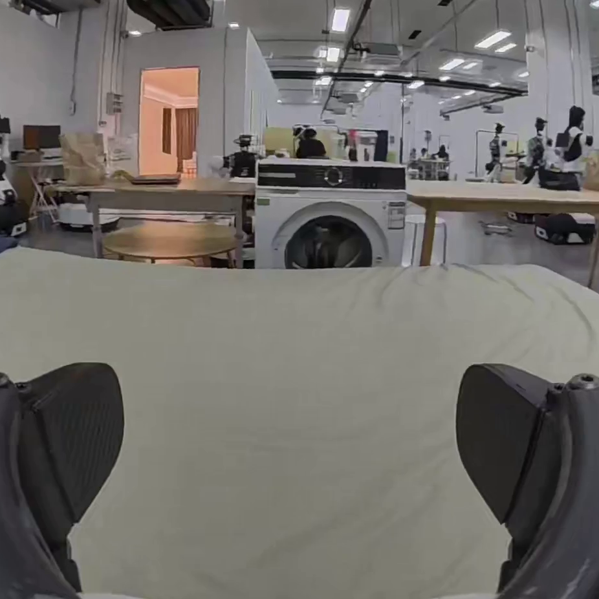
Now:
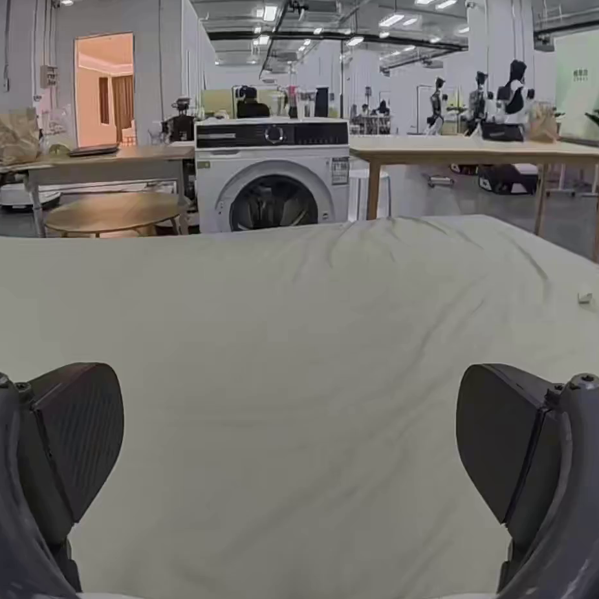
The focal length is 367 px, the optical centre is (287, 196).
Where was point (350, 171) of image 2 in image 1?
[406, 215]
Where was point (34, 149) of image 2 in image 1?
[98, 172]
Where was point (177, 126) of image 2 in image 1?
[238, 162]
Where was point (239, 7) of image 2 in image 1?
[302, 47]
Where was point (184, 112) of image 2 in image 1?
[245, 148]
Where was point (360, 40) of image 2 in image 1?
[421, 83]
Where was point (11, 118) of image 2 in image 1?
[78, 142]
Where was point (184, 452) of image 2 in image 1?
[220, 468]
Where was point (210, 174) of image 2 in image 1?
[269, 212]
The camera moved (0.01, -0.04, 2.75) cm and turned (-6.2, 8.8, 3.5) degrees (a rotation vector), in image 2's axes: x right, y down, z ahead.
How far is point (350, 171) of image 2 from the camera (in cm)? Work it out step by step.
In image 1: (406, 215)
Lens distortion: small
With the camera's turn undone = (406, 215) rotated by (6.2, -8.8, -3.5) degrees = (346, 170)
Disparity in x = 346 - 350 = -4 px, too small to triangulate
Estimated depth ~ 146.3 cm
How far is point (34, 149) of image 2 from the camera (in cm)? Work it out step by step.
In image 1: (98, 172)
Lens distortion: too large to triangulate
Estimated depth ~ 134.8 cm
